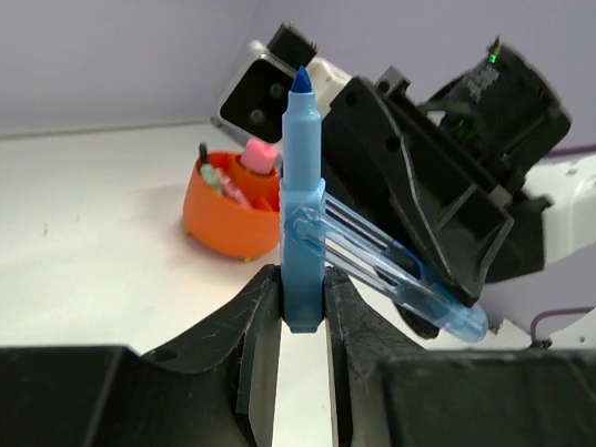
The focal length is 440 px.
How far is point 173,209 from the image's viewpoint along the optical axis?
633 mm

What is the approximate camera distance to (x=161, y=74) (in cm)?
79.9

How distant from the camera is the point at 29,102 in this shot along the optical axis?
2.109ft

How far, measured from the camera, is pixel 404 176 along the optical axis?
177 mm

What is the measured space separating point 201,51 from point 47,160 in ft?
1.218

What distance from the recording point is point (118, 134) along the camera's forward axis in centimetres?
73.8

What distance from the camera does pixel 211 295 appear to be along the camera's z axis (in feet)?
1.718

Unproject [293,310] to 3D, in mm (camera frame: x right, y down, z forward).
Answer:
(-1, 27, 133)

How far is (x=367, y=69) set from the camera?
78.2cm

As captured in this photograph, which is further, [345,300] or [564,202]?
[564,202]

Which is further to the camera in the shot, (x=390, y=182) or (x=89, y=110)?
(x=89, y=110)

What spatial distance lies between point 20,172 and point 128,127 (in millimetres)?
242

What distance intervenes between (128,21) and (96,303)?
462 millimetres

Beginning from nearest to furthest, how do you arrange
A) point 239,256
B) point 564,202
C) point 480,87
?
point 480,87 < point 564,202 < point 239,256

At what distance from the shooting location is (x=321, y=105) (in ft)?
0.795

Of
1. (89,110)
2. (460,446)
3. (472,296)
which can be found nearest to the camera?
(460,446)

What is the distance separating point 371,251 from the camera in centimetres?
14.2

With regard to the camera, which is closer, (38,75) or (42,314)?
(42,314)

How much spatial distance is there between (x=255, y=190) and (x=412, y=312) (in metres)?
0.428

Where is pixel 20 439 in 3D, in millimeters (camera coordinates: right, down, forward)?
(-20, 15, 32)

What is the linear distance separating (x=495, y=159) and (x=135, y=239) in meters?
0.440

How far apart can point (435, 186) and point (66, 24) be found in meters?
0.621

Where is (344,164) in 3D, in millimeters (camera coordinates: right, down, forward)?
(23, -29, 215)
